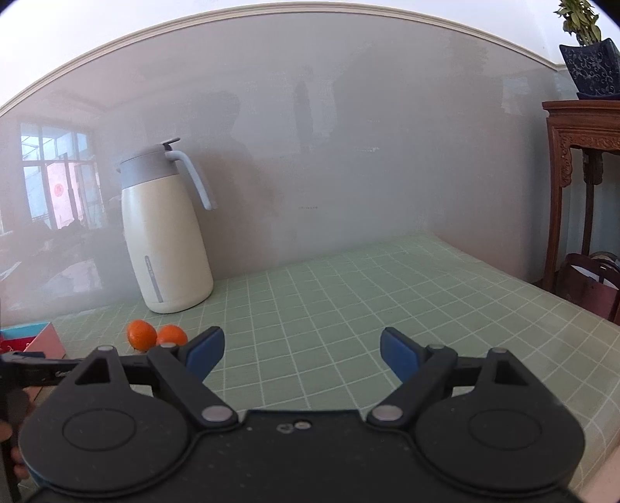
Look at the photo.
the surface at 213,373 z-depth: 28 cm
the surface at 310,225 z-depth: 56 cm
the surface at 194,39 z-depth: 41 cm
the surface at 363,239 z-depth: 58 cm
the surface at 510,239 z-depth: 68 cm
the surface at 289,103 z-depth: 48 cm
